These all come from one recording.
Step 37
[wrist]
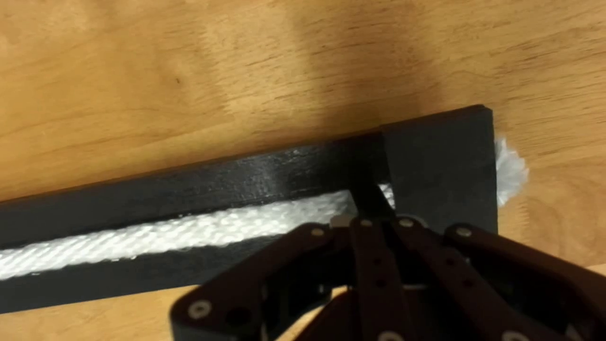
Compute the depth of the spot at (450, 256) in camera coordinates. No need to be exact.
roughly 10 cm
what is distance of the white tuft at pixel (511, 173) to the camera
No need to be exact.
roughly 17 cm
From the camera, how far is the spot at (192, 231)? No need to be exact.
roughly 18 cm
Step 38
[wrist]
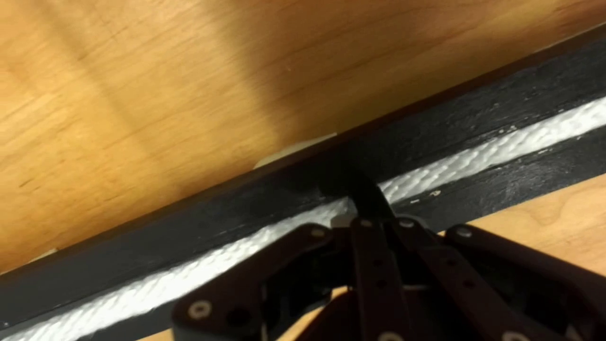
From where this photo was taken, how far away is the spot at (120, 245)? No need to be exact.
roughly 18 cm
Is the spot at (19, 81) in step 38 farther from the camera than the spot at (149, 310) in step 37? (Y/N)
N
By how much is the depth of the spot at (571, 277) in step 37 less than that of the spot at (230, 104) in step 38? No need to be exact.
11 cm
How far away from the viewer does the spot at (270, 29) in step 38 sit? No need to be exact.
roughly 19 cm
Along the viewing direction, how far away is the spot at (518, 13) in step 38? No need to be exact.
roughly 18 cm
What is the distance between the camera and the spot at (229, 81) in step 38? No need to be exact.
roughly 20 cm
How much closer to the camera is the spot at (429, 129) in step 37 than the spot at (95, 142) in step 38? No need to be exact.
5 cm
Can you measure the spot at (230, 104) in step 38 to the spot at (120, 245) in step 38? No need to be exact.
roughly 10 cm
